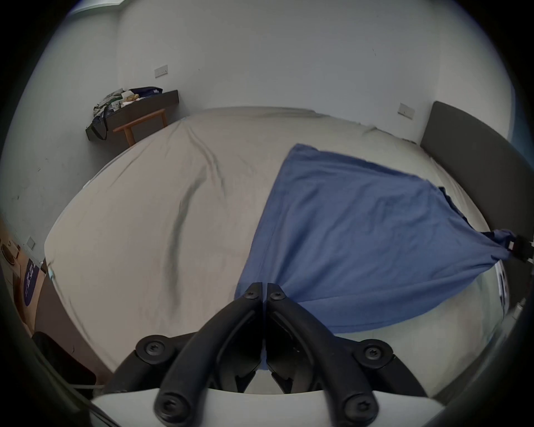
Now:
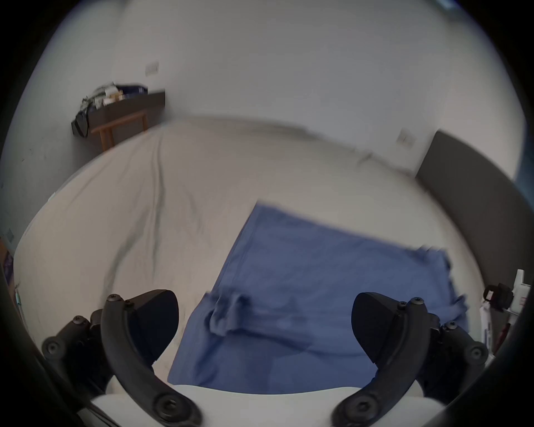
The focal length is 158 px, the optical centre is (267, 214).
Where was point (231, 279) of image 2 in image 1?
[286, 194]
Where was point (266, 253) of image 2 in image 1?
[306, 180]
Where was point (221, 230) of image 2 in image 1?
[270, 170]
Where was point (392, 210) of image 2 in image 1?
[397, 165]
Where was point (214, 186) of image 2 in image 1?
[254, 148]
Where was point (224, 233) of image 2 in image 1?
[272, 171]
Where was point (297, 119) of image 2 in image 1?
[305, 102]
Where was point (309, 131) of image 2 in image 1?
[317, 111]
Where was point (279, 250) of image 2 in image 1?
[315, 179]
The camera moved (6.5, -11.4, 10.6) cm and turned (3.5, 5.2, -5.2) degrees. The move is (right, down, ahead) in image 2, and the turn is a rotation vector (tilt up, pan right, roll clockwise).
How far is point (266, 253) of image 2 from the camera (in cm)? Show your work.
In image 1: (306, 180)
Lens distortion: small
Without the rotation = (306, 180) rotated by (-3.5, -5.2, 5.2) degrees = (293, 193)
Disparity in y = 193 − 253 = -60 px
Pixels from centre = 193 − 214 = -21 px
Depth = (focal length × move down − pixels from centre × move ahead) ÷ disparity = (158 × (-11.4) − (-21) × 10.6) ÷ (-60) = (-1801.2 − (-222.6)) ÷ (-60) = -1578.6 ÷ (-60) = 26.3 cm
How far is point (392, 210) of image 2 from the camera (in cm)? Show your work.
In image 1: (397, 165)
Lens distortion: too large to triangulate
Depth by eye ≈ 45.2 cm
